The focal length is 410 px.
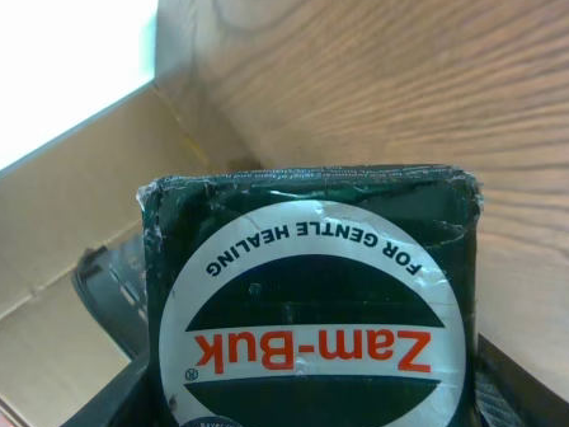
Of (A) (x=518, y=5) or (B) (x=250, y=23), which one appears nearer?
(A) (x=518, y=5)

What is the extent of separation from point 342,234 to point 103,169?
0.85m

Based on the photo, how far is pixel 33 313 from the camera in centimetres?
79.0

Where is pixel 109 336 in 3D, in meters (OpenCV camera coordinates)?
(-0.202, 0.142, 0.481)

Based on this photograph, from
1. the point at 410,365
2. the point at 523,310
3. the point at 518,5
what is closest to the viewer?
the point at 410,365

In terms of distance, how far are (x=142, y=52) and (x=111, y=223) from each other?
339mm

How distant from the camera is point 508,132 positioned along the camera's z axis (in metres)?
0.20

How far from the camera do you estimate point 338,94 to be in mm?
299

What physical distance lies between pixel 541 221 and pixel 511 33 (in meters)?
0.10

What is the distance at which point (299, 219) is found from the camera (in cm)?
7.2

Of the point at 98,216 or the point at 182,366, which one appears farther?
the point at 98,216

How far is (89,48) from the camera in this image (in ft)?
1.92

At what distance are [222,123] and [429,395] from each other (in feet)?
1.88

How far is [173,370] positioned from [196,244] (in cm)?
2.3

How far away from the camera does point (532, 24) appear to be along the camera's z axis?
154 millimetres

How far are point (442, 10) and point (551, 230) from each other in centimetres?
12.5

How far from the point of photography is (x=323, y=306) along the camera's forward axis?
7.1 centimetres

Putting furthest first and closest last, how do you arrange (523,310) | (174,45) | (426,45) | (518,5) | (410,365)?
(174,45) → (523,310) → (426,45) → (518,5) → (410,365)

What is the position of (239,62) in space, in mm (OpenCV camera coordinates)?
(-45, -151, 414)

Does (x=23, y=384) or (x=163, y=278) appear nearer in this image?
(x=163, y=278)

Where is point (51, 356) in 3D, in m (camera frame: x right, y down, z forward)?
(-0.446, 0.274, 0.797)

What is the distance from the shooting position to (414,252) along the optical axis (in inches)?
2.78

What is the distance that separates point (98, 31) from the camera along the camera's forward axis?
0.56 meters
